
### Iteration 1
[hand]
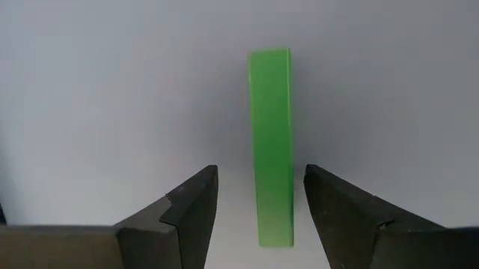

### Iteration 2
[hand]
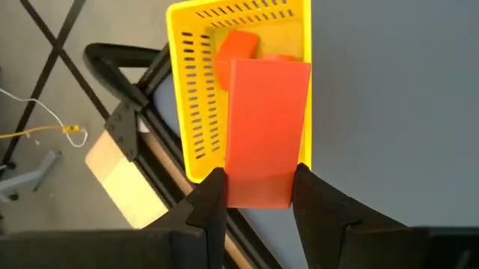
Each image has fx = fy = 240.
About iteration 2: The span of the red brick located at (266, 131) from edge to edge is 1.2 inches.
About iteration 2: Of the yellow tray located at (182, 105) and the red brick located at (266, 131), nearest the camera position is the red brick.
